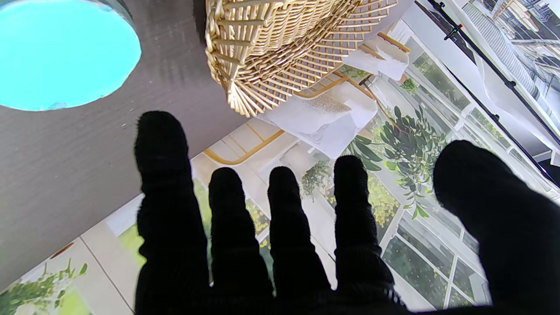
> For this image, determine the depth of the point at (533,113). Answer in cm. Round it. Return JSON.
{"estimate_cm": 186}
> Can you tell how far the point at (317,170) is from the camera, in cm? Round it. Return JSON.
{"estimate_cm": 58}
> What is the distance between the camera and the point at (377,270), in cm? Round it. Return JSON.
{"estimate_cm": 10}
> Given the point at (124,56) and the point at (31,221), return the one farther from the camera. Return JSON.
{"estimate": "point at (31,221)"}
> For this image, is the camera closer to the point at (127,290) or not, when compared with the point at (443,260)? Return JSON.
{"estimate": true}
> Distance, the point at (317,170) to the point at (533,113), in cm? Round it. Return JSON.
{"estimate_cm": 231}
